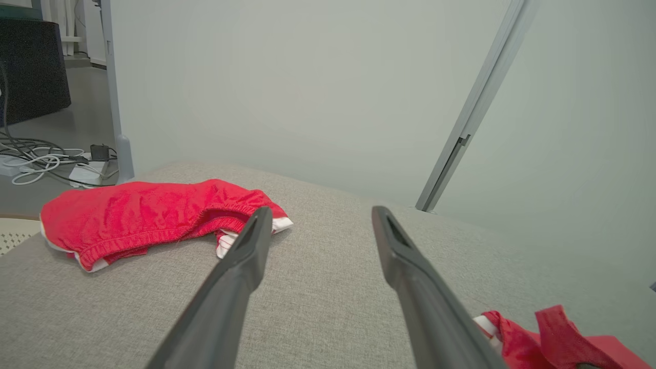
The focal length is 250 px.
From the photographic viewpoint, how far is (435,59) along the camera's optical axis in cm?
62.6

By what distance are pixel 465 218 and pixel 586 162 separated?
381 millimetres

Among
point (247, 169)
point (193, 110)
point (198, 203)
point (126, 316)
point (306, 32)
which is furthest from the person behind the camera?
point (193, 110)

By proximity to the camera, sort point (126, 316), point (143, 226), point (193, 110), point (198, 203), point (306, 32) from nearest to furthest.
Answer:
point (126, 316) < point (143, 226) < point (198, 203) < point (306, 32) < point (193, 110)

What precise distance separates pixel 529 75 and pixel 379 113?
0.397 m

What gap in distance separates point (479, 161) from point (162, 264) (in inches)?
32.19

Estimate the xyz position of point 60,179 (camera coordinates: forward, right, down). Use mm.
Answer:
(902, -1010, -67)

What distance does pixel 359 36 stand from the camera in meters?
0.612

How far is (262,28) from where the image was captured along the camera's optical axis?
61.3 cm

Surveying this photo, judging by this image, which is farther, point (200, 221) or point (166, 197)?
point (166, 197)

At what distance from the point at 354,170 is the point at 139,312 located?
0.646 m

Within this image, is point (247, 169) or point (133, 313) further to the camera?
point (247, 169)

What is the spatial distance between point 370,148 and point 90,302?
672 mm

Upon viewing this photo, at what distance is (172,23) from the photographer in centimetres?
61.4

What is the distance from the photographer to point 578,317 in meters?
0.320

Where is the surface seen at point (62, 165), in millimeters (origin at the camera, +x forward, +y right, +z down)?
(957, -1061, -126)

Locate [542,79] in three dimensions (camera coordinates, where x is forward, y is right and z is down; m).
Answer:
(0.632, 0.563, -0.310)

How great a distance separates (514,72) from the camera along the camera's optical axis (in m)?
0.632

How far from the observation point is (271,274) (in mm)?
269

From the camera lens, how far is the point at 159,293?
0.740 feet

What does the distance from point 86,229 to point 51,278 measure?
0.164 feet

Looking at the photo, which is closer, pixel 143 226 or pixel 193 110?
pixel 143 226

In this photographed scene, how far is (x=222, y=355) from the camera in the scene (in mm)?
60
